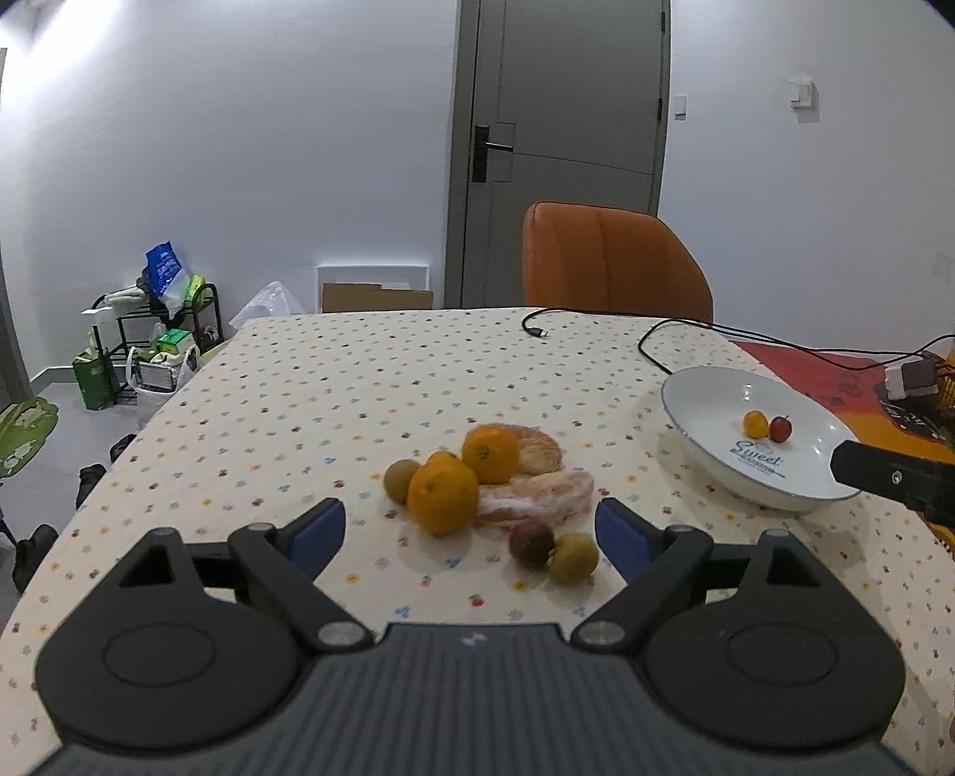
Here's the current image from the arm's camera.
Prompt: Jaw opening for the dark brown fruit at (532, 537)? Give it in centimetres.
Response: approximately 2.4 centimetres

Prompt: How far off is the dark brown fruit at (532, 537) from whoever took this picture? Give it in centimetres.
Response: approximately 22.9 centimetres

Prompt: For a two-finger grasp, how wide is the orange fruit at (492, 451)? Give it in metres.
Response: approximately 0.037 metres

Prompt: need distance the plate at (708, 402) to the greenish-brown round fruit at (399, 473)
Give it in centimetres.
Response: approximately 29.4 centimetres

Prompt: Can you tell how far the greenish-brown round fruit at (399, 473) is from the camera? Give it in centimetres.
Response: approximately 26.9 centimetres

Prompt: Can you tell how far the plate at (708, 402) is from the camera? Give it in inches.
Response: approximately 15.0 inches

